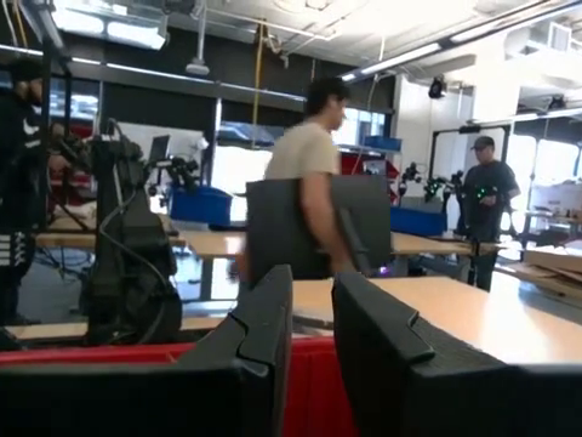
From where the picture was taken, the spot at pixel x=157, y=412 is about 3.5 cm away.
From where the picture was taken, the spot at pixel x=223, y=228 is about 269.8 cm away.
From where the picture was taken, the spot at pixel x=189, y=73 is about 476.3 cm away.
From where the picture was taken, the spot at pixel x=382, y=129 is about 539.4 cm away.
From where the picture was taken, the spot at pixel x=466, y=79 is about 523.0 cm away.
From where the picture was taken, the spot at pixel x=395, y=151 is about 505.2 cm away.
